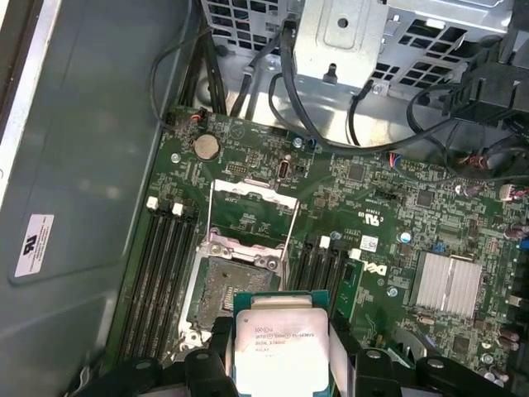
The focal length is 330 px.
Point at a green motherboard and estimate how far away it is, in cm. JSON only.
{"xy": [372, 229], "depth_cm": 26.2}
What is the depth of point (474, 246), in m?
0.259
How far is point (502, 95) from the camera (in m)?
0.193
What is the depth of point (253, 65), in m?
0.284
